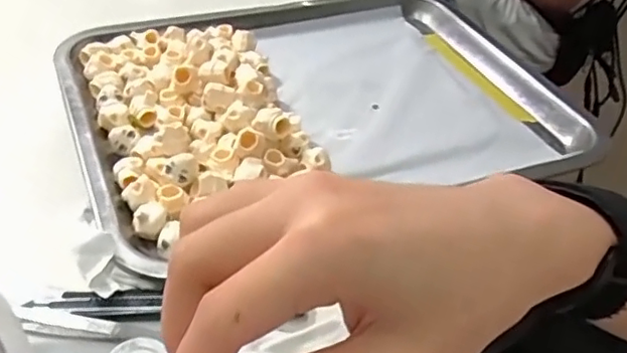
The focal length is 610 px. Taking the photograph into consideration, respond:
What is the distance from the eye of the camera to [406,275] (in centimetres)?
16.4

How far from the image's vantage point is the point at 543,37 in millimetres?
930

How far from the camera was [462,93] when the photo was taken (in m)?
0.49

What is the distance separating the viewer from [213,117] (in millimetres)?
410

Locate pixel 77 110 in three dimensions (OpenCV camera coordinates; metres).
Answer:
(-0.157, -0.044, 0.400)

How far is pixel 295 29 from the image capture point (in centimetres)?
53.1

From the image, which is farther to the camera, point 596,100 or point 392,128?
point 596,100

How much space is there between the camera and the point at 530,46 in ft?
3.06

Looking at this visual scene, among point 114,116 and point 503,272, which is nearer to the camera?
point 503,272

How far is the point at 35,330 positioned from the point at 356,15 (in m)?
0.39

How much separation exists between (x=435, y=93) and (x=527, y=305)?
0.32 m

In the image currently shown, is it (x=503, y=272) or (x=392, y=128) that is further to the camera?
(x=392, y=128)

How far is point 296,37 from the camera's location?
0.52 m

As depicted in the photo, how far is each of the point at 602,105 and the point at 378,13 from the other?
577 millimetres

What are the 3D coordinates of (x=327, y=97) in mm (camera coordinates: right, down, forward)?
(11, -61, 469)

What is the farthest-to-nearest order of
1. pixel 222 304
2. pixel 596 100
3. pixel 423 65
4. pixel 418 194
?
pixel 596 100 > pixel 423 65 > pixel 418 194 > pixel 222 304

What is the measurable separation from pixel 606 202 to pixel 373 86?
286 millimetres

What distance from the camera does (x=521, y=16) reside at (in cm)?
91.5

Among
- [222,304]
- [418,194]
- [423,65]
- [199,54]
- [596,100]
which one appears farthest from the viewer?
[596,100]

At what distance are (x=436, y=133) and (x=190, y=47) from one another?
0.19 metres

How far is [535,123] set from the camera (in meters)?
0.47

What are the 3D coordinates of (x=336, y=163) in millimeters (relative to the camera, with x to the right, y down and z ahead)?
(15, -9, 404)

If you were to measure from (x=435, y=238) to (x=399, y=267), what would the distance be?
0.056 ft
